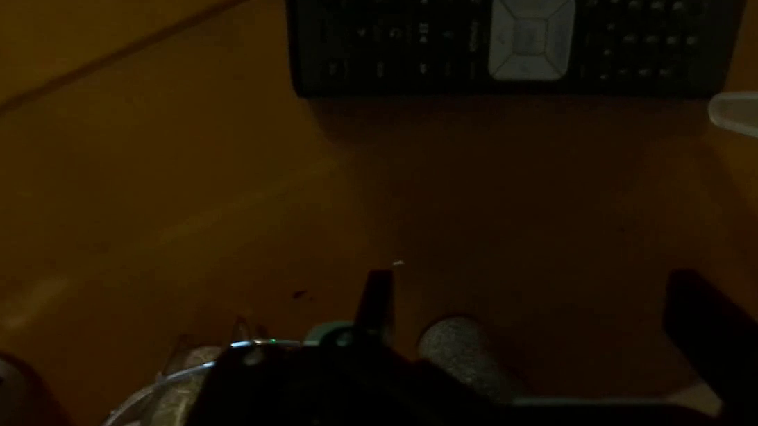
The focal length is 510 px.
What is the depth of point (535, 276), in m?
0.281
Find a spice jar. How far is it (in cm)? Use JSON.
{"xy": [458, 344], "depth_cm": 26.8}
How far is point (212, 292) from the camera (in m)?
0.259
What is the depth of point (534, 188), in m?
0.261
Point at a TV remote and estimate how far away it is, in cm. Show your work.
Position in the image: (434, 73)
Edge pixels: (287, 33), (738, 33)
Span in pixels = 738 - 287 = 451 px
Physical span ≈ 19.9 cm
Depth = focal length · physical span / span in pixels = 510 · 19.9 / 451 = 22.5 cm
